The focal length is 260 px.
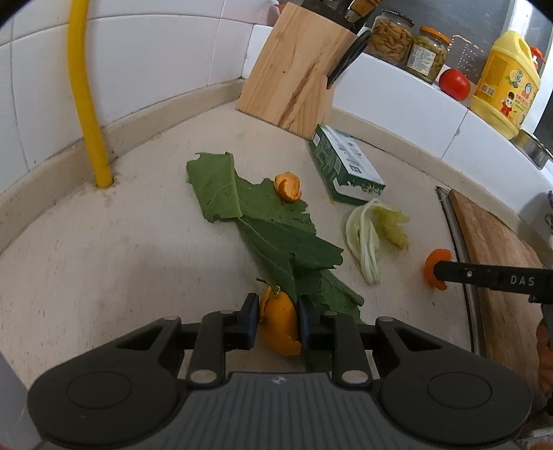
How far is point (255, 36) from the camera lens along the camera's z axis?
1.308ft

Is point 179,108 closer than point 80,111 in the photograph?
No

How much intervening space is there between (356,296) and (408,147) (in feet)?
1.28

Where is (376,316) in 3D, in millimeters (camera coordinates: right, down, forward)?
(80, 61, 193)

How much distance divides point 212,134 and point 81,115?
196mm

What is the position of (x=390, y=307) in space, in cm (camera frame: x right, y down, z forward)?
(9.8, 5.7, 20.3)

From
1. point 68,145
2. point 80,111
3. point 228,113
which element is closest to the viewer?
point 80,111

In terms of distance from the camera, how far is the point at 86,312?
0.14 meters

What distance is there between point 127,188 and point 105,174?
28mm

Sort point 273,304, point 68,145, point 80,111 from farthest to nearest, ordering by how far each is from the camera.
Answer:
point 68,145
point 80,111
point 273,304

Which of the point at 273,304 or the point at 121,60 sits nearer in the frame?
the point at 273,304

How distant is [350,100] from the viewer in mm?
435

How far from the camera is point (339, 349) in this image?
0.07 m

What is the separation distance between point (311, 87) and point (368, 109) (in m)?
0.16

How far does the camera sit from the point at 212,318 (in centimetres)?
9.4

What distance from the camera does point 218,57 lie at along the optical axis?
357mm

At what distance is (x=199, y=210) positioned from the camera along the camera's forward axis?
0.23 meters

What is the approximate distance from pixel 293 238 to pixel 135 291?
0.12m

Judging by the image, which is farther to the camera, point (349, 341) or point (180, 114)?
point (180, 114)

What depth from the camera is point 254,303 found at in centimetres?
12.5

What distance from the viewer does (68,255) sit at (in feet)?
0.51

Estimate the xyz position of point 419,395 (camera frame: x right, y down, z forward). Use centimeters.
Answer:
(3.4, 3.7, 4.7)

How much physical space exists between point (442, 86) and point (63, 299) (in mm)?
641
